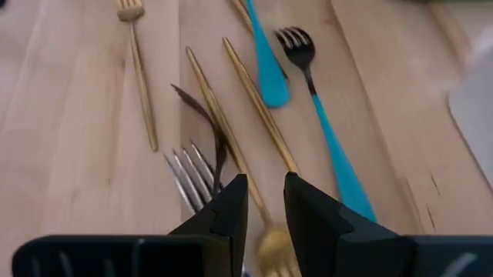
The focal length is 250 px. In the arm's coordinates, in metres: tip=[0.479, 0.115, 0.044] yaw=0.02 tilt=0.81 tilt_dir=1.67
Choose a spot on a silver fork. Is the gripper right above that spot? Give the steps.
Silver fork: at (189, 176)
Going straight down, the gripper lands at: (268, 205)
Gap right in the image ≈ -0.052 m
Gap up in the image ≈ 0.019 m
Image right, in the arm's axes = (cos(yaw), sin(yaw)) = (cos(0.02), sin(0.02)) = (1.000, 0.020)
Image up, in the arm's axes = (-sin(yaw), cos(yaw)) = (-0.020, 1.000)
Move = gap right · image right + gap up · image up = -0.052 · (1.000, 0.020) + 0.019 · (-0.020, 1.000) = (-0.052, 0.018) m
Target = tip + move = (0.479, 0.115) + (-0.052, 0.018) = (0.427, 0.133) m
Length of the move = √((-0.052)² + 0.018²) = 0.055 m
Lined up (within 0.02 m)? 0.055 ≥ 0.02, so no
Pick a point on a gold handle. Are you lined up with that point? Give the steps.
Gold handle: at (221, 117)
Going straight down, the gripper lands at: (268, 205)
Gap right in the image ≈ -0.032 m
Gap up in the image ≈ 0.062 m
Image right, in the arm's axes = (cos(yaw), sin(yaw)) = (cos(0.02), sin(0.02)) = (1.000, 0.020)
Image up, in the arm's axes = (-sin(yaw), cos(yaw)) = (-0.020, 1.000)
Move = gap right · image right + gap up · image up = -0.032 · (1.000, 0.020) + 0.062 · (-0.020, 1.000) = (-0.033, 0.061) m
Target = tip + move = (0.479, 0.115) + (-0.033, 0.061) = (0.446, 0.176) m
Length of the move = √((-0.033)² + 0.061²) = 0.069 m
Lined up (within 0.02 m)? 0.069 ≥ 0.02, so no
